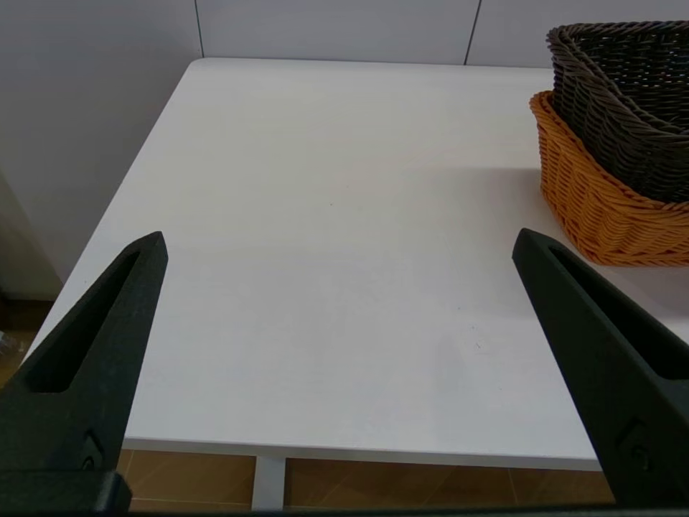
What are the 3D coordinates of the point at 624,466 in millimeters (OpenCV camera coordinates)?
(47, 35, 81)

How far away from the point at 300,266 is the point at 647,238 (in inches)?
10.66

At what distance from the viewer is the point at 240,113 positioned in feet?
1.861

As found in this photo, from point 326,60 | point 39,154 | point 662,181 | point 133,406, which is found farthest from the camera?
point 39,154

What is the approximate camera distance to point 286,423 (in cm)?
28.9

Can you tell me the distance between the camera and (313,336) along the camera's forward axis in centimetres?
33.8

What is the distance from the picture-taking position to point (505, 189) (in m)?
0.488

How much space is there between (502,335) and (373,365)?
0.103 meters

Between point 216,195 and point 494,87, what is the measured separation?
1.429 feet

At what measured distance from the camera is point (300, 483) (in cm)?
87.8

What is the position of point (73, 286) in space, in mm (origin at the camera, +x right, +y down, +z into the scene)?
(-213, 22, 348)

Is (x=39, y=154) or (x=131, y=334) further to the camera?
(x=39, y=154)

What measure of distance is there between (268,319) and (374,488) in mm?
678

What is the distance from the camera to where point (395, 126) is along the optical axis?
567 mm

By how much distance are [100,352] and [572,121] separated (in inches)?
16.85

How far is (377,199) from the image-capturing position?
18.14 inches

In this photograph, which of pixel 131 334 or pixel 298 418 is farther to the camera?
pixel 298 418

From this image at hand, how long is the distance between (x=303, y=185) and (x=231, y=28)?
0.342 m

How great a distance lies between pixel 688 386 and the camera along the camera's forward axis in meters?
0.074

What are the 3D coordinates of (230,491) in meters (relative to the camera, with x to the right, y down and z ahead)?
(-0.219, 0.445, 0.861)

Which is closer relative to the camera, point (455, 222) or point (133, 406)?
point (133, 406)

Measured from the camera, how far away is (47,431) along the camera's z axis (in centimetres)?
6.1

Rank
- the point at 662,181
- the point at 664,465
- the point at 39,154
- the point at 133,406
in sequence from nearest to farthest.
the point at 664,465
the point at 133,406
the point at 662,181
the point at 39,154
